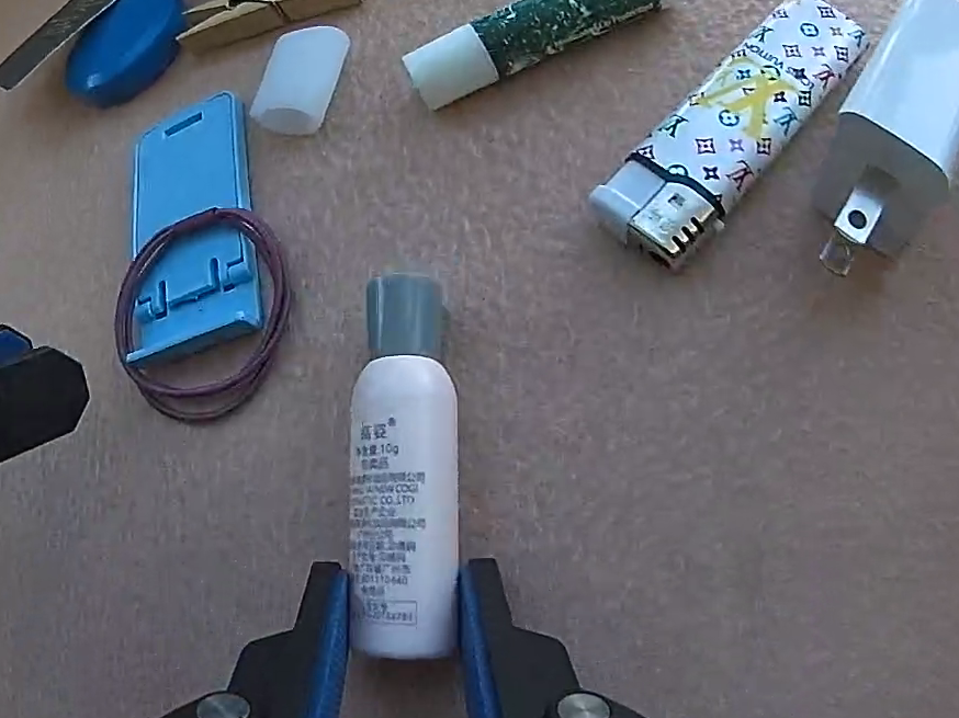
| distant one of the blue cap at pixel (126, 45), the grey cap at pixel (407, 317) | blue cap |
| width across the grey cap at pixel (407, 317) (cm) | 1.5 |
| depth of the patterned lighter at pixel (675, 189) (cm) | 11.9 |
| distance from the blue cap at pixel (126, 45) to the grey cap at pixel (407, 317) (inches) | 5.9 |
